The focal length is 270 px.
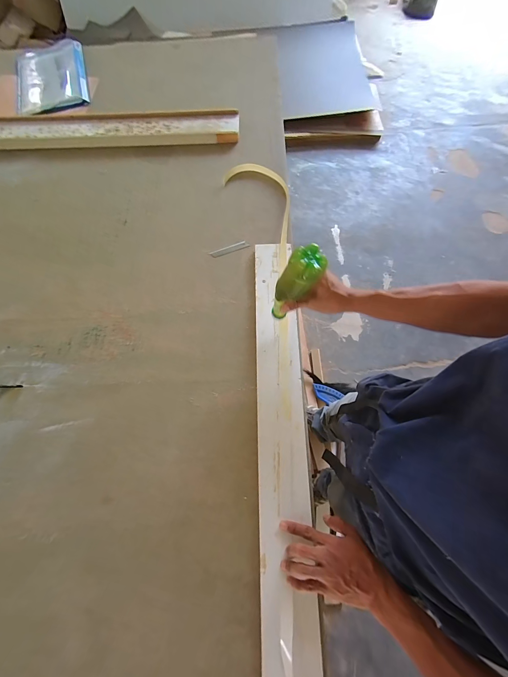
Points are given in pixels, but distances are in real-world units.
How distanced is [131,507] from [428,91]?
9.886 feet

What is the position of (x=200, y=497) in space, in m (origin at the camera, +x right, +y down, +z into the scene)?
(-0.102, 0.301, 0.520)

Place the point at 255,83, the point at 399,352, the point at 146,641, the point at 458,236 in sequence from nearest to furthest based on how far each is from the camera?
1. the point at 146,641
2. the point at 255,83
3. the point at 399,352
4. the point at 458,236

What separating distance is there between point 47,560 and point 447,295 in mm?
790

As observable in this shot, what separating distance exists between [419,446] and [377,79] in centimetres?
274.7

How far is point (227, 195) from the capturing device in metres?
0.77

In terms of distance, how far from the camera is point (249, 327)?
642 millimetres

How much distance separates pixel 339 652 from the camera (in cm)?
101.9

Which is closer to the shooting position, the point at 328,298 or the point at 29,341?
the point at 328,298

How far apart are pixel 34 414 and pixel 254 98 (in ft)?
4.16

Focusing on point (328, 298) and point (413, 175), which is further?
point (413, 175)

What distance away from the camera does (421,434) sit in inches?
13.86

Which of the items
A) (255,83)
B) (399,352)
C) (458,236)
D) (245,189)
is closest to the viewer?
(245,189)

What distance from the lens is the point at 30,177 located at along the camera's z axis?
2.542 ft

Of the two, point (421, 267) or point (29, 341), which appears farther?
point (421, 267)

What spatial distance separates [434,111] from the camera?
1.92 metres

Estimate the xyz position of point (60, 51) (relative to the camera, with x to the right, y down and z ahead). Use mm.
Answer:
(-701, -1038, 992)

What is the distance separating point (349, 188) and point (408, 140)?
23.00 inches

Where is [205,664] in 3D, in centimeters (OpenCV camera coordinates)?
(-7.7, 51.9, 43.6)

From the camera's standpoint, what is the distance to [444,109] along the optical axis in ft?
6.31

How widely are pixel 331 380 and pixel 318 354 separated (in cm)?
14.4

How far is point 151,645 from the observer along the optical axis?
44.1cm

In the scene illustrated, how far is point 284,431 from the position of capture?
0.54 metres
